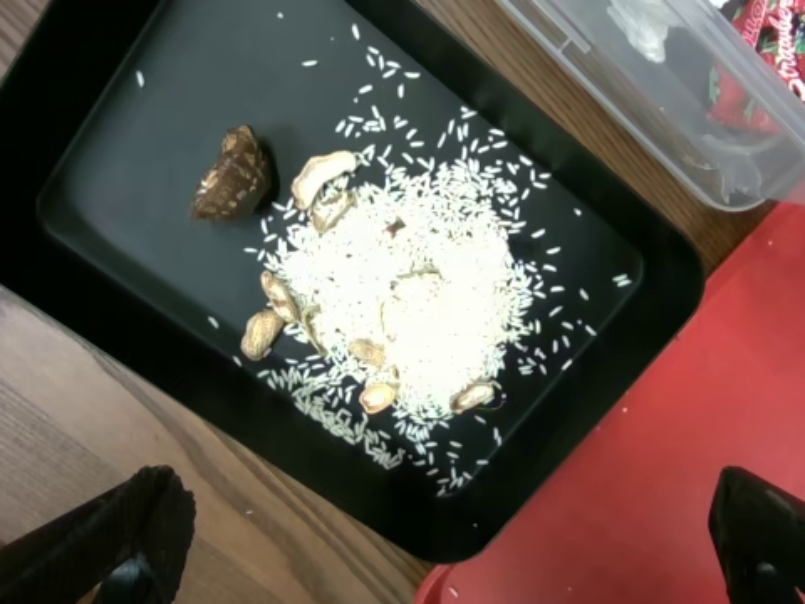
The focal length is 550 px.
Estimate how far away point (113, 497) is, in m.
0.078
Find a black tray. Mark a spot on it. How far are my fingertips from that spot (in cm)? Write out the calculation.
Where the fingertips would meet: at (446, 497), depth ≈ 9.5 cm
Black tray: at (88, 151), depth ≈ 24.4 cm
Ahead = object depth − fingertip depth = 24.4 − 9.5 = 14.9 cm
Right of the fingertips ≈ -16.3 cm
Down from the fingertips ≈ -10.3 cm
Straight-line distance = √(ahead² + right² + down²) = √(14.9² + (-16.3)² + (-10.3)²) = 24.4 cm
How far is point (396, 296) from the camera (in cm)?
25.6
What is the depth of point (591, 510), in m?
0.293
